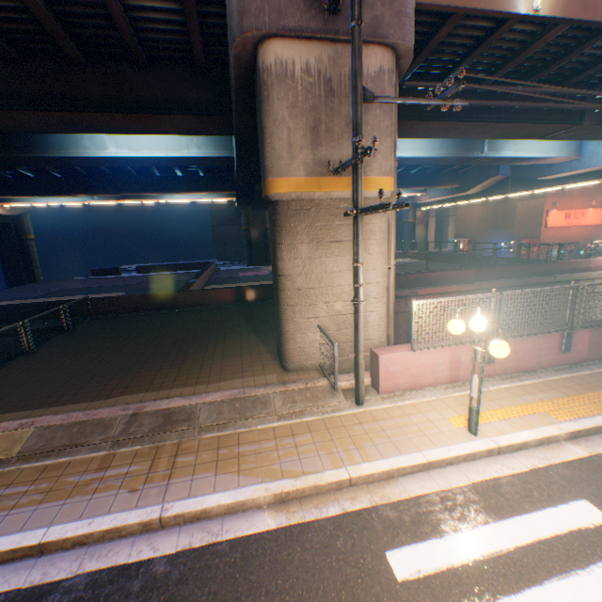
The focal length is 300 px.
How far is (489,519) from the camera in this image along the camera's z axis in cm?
420

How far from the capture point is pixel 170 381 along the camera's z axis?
794 centimetres

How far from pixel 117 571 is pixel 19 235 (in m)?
41.1

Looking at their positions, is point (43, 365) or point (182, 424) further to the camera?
point (43, 365)

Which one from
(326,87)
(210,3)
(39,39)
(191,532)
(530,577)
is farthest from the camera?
(39,39)

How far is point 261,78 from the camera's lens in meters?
6.68

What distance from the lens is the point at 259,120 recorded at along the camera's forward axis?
7402 millimetres

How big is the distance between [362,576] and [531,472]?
11.1 feet

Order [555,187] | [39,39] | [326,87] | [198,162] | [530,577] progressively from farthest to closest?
[555,187]
[198,162]
[39,39]
[326,87]
[530,577]

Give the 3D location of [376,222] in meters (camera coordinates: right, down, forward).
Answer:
(1.96, -2.03, 7.79)

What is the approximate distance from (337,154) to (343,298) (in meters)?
3.54

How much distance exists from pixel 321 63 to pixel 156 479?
8.87m

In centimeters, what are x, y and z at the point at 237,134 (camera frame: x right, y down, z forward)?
(-203, -534, 963)

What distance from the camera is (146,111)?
384 inches

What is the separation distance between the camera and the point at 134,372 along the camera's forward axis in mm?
8562

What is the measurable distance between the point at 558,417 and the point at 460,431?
2.11 meters

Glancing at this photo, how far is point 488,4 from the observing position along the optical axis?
7.93 metres

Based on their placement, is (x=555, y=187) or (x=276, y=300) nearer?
(x=276, y=300)

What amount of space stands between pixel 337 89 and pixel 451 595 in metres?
8.91

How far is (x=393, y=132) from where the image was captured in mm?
7516

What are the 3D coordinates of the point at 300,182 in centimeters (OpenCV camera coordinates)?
(-1, -280, 715)

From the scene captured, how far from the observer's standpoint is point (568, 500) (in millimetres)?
4418

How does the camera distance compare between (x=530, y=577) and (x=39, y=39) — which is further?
(x=39, y=39)
